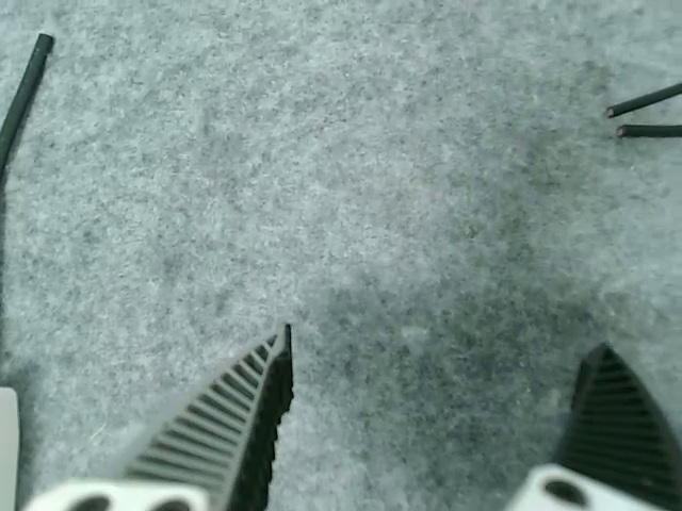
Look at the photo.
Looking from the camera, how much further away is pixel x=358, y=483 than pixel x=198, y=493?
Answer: about 2.8 inches
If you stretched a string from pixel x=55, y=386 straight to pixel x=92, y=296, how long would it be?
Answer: about 1.3 inches
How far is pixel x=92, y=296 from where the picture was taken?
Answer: about 6.6 inches
